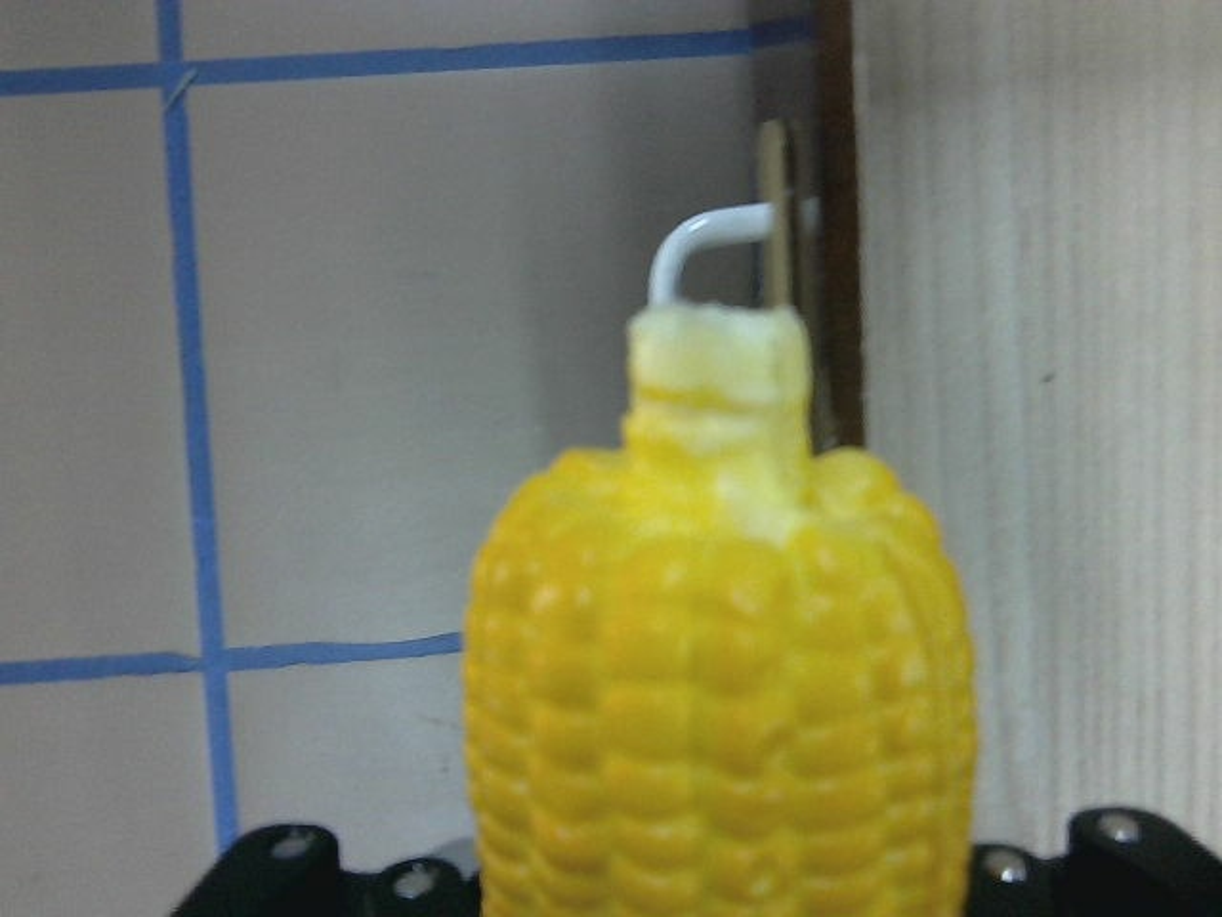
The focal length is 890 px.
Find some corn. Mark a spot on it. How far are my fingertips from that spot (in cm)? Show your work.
Where the fingertips would meet: pixel (684, 779), depth ≈ 16.0 cm
Corn: pixel (718, 660), depth ≈ 9.1 cm
Ahead = object depth - fingertip depth = 9.1 - 16.0 = -6.9 cm
Right of the fingertips ≈ -0.2 cm
Down from the fingertips ≈ -3.7 cm
Distance = √(ahead² + right² + down²) = √((-6.9)² + (-0.2)² + (-3.7)²) = 7.8 cm
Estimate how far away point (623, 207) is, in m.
0.38
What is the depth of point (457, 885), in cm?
10.6
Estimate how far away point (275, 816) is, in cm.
38.7
